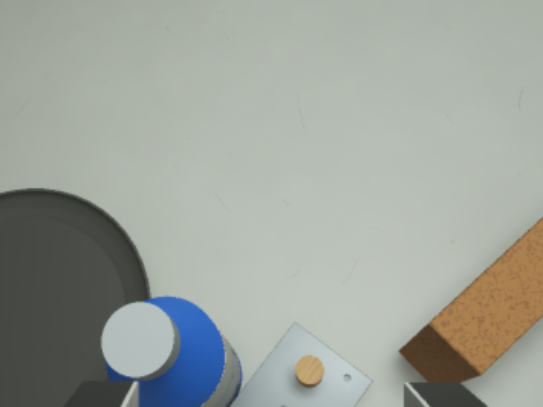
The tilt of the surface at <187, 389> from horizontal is 63 degrees.
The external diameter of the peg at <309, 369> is 16 mm.
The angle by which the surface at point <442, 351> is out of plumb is 0 degrees.
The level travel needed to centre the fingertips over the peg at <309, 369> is 34 mm.
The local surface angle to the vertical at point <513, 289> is 90 degrees.
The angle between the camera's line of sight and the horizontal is 67 degrees.
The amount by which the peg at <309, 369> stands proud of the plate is 24 mm.
